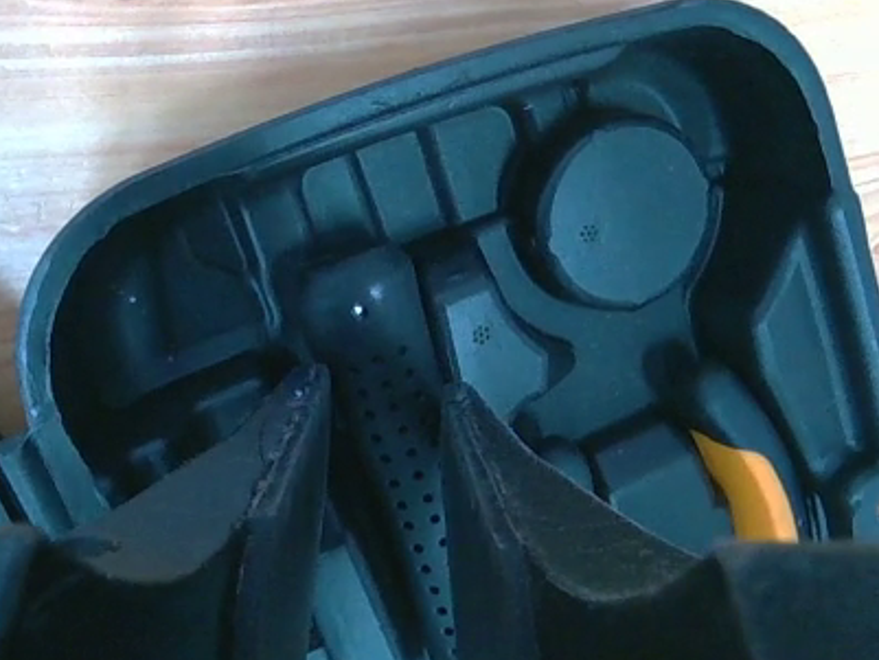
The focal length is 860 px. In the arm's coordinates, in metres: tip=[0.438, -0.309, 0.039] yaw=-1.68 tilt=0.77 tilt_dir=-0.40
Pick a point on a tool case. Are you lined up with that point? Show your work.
Tool case: at (592, 224)
Going straight down, the gripper lands at: (379, 395)
Gap right in the image ≈ 0.039 m
Gap up in the image ≈ 0.029 m
Image right, in the arm's axes = (cos(yaw), sin(yaw)) = (cos(-1.68), sin(-1.68)) = (-0.109, -0.994)
Image up, in the arm's axes = (-sin(yaw), cos(yaw)) = (0.994, -0.109)
Move = gap right × image right + gap up × image up = 0.039 × (-0.109, -0.994) + 0.029 × (0.994, -0.109) = (0.025, -0.042) m
New position = tip + move = (0.438, -0.309) + (0.025, -0.042) = (0.463, -0.351) m
Length of the move = √(0.025² + (-0.042)²) = 0.049 m
Lined up (within 0.02 m)? 0.049 ≥ 0.02, so no
